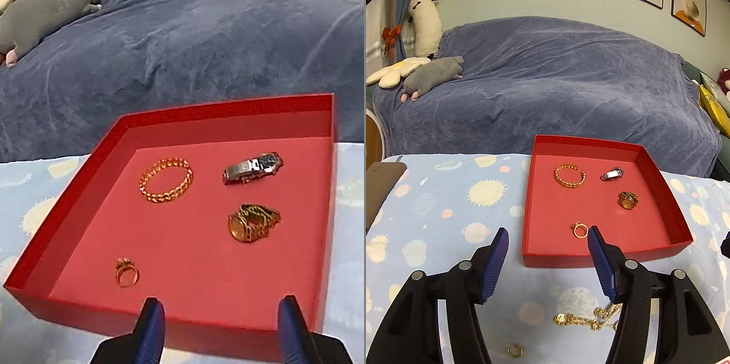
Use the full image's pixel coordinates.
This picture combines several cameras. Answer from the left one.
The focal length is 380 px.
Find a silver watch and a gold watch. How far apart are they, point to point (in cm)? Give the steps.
Silver watch: pixel (254, 168), depth ≈ 33.4 cm
Gold watch: pixel (251, 223), depth ≈ 29.6 cm
Gap across the image ≈ 4.8 cm
Depth gap = 33.4 - 29.6 = 3.8 cm
Total distance = sqrt(gap across the image^2 + depth gap^2) = sqrt(4.8^2 + 3.8^2) = 6.1 cm
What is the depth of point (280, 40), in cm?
69.7
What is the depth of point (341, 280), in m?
0.251
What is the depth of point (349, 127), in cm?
72.3
